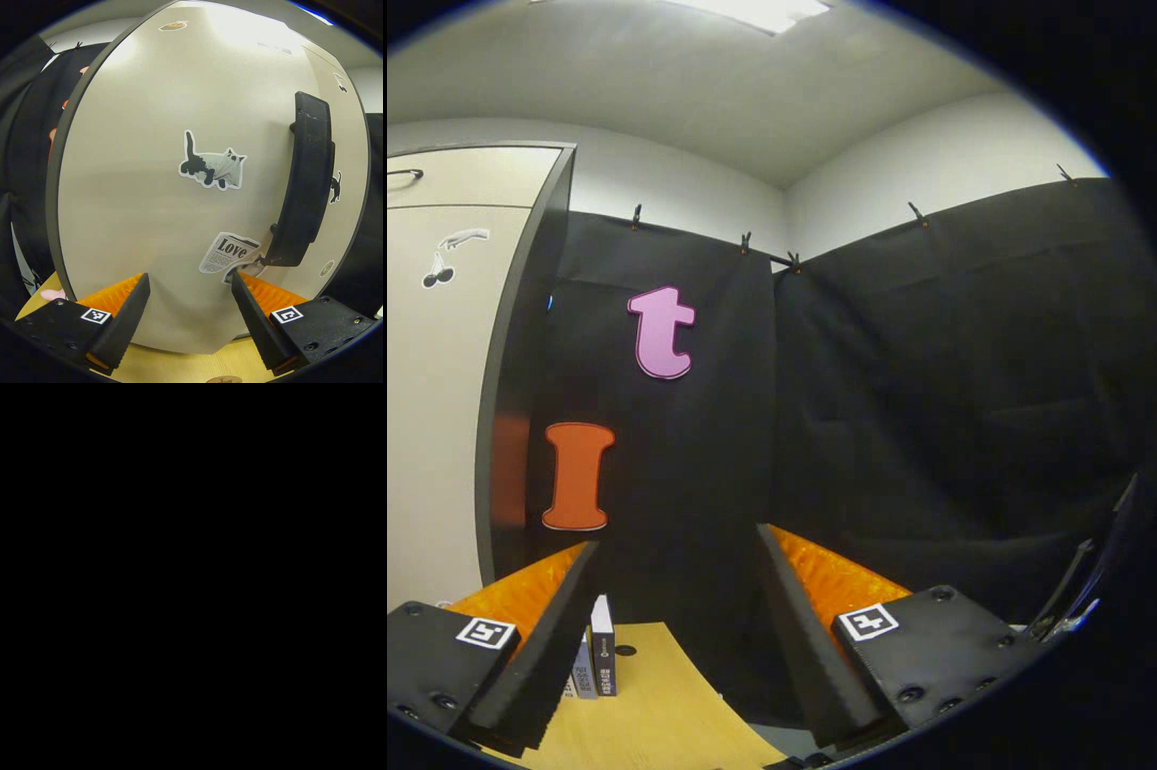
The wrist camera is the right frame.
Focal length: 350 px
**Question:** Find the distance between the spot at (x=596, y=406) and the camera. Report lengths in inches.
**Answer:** Approximately 27 inches.

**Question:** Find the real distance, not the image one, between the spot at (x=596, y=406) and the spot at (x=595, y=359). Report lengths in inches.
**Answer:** Approximately 5 inches.

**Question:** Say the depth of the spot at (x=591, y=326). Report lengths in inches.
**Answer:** Approximately 27 inches.

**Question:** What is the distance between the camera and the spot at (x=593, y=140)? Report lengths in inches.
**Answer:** Approximately 46 inches.

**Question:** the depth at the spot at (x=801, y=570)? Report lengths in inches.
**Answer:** Approximately 4 inches.

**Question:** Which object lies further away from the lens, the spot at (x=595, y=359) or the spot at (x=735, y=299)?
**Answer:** The spot at (x=735, y=299).

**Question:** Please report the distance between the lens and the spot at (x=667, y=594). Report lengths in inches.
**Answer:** Approximately 28 inches.

